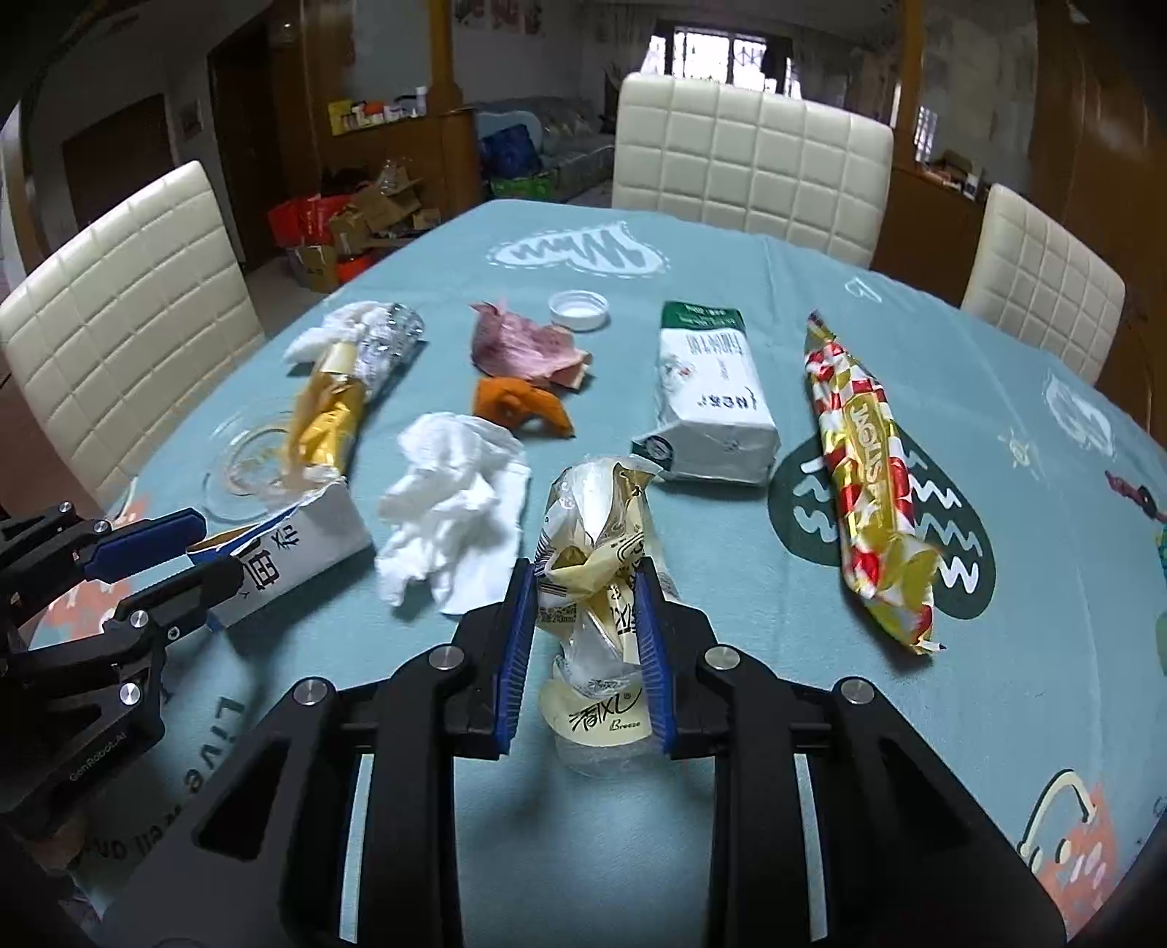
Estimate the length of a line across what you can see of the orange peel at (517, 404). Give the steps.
True size ≈ 5.0 cm
Endpoints: (475, 389), (572, 425)
Size in pixels = √((572 − 475)² + (425 − 389)²) = 103 px
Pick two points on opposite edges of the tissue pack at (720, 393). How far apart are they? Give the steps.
True size ≈ 4.7 cm
Endpoints: (658, 390), (765, 396)
Size in pixels = √((765 − 658)² + (396 − 390)²) = 107 px
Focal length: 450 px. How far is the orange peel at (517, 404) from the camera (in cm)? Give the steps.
Distance = focal length × true size / size in pixels = 450 × 5.0 / 103 = 21.8 cm
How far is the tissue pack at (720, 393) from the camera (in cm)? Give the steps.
Distance = focal length × true size / size in pixels = 450 × 4.7 / 107 = 19.8 cm
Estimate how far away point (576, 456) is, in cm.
21.2
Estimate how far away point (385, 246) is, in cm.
192.5
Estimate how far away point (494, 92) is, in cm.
283.7
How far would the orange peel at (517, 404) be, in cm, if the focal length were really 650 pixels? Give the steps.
Distance = focal length × true size / size in pixels = 650 × 5.0 / 103 = 31.6 cm
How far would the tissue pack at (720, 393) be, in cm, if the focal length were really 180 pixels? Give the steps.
Distance = focal length × true size / size in pixels = 180 × 4.7 / 107 = 7.9 cm
